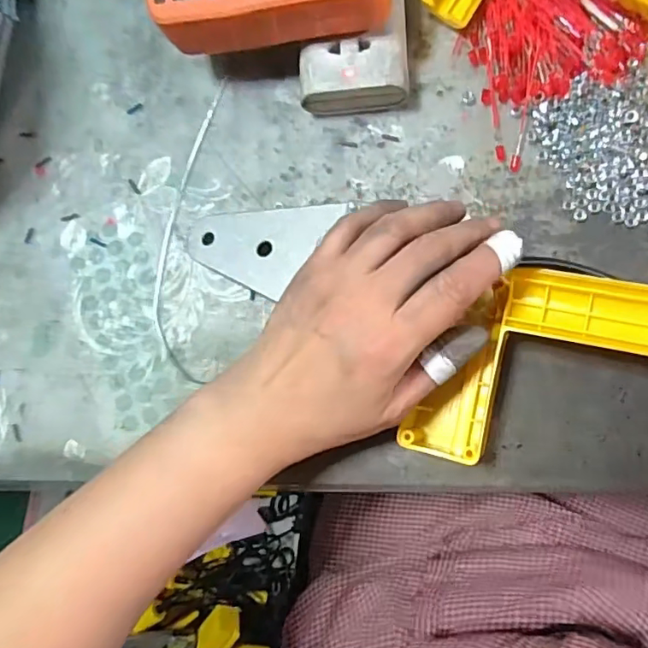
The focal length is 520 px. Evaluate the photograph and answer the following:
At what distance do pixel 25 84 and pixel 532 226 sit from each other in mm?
338

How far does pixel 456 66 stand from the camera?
0.305m

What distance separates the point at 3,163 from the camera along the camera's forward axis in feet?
1.211

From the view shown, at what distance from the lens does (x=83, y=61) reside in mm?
361

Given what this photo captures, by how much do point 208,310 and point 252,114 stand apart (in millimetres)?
125

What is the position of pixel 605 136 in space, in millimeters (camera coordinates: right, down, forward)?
(161, -107, 274)

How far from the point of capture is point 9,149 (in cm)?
36.8

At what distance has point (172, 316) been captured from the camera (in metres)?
0.327

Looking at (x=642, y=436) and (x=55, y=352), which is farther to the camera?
(x=55, y=352)

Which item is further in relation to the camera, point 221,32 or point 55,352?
point 55,352

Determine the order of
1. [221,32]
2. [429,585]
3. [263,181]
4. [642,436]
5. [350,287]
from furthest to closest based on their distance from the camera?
1. [429,585]
2. [263,181]
3. [221,32]
4. [642,436]
5. [350,287]

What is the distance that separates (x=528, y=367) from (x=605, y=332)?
49 mm

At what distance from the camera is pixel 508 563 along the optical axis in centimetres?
38.3

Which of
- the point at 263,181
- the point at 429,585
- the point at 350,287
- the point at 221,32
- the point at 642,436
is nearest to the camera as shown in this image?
the point at 350,287

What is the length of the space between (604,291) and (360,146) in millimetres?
165

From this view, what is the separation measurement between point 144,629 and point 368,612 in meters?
0.609

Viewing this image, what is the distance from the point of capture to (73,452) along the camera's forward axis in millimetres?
330

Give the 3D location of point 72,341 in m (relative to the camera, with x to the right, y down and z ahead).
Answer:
(-0.146, 0.010, 0.340)

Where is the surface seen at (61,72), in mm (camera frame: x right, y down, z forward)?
(-166, -164, 367)

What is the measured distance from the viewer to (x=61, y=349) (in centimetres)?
34.0

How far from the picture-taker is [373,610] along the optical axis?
39.7cm

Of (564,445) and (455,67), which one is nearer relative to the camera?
(564,445)

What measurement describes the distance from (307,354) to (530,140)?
0.598 ft
